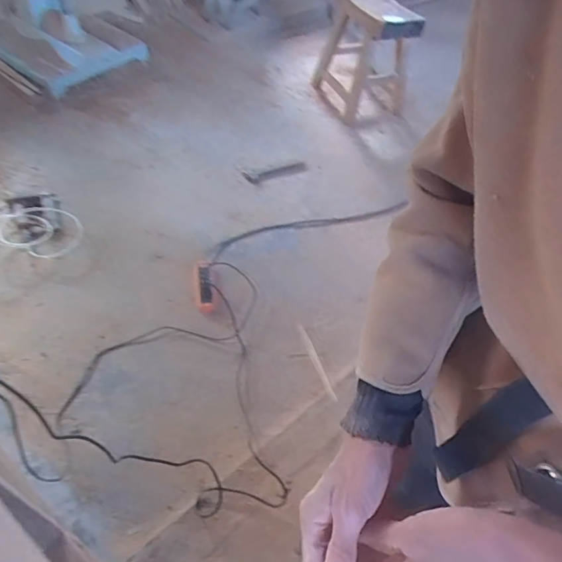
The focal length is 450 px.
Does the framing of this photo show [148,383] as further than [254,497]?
Yes

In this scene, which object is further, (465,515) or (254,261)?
(254,261)

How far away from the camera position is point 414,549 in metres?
0.288

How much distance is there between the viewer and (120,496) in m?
1.087

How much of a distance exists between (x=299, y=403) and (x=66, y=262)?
956mm

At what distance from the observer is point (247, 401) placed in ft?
4.303

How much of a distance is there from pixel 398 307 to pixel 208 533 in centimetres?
96.6

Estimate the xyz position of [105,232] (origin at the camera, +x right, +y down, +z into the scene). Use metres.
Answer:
(-0.657, -0.180, 1.671)

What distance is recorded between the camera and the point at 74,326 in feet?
4.613

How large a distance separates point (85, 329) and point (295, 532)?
0.855 meters

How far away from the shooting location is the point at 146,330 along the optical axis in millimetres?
1420

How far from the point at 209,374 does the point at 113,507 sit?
42.8cm

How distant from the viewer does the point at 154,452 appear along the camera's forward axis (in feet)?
3.962

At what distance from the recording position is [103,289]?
5.071 ft

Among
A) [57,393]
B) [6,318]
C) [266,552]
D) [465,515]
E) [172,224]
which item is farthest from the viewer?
[172,224]

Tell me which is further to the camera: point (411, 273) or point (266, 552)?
point (266, 552)

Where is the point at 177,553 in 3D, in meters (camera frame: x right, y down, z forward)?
(-0.244, 0.641, 1.047)

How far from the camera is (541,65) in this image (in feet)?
0.566

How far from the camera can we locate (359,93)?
2.272 metres

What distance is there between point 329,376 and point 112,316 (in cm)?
71.8

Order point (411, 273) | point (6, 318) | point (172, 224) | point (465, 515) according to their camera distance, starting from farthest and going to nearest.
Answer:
1. point (172, 224)
2. point (6, 318)
3. point (411, 273)
4. point (465, 515)

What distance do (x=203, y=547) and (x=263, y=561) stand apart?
0.482 feet

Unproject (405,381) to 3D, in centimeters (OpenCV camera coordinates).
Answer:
(9.9, 8.0, 35.3)
